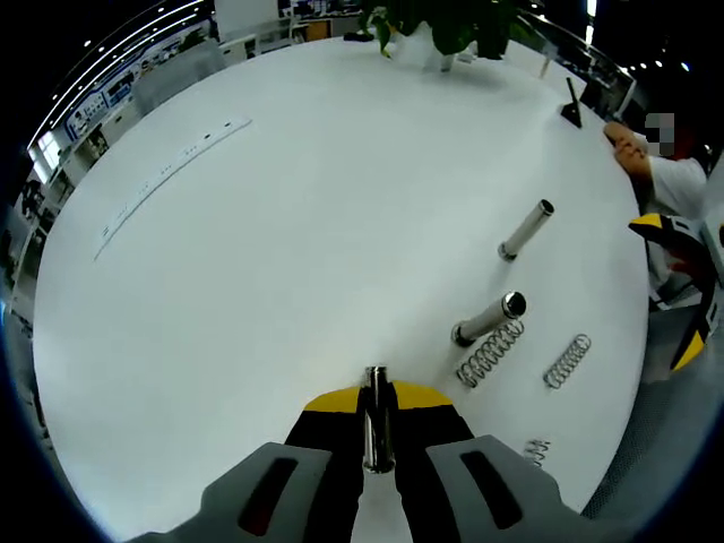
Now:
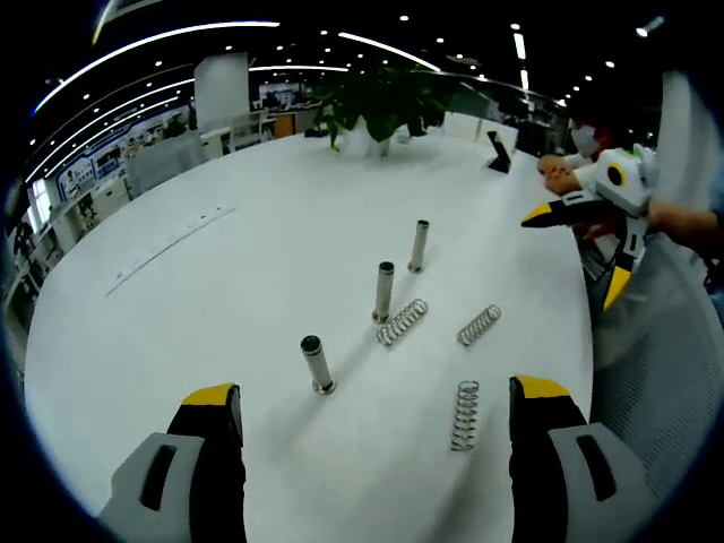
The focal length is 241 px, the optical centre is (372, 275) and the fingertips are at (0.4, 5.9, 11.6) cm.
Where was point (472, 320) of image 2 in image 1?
[561, 355]
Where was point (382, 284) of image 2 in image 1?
[496, 314]
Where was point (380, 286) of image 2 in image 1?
[492, 314]
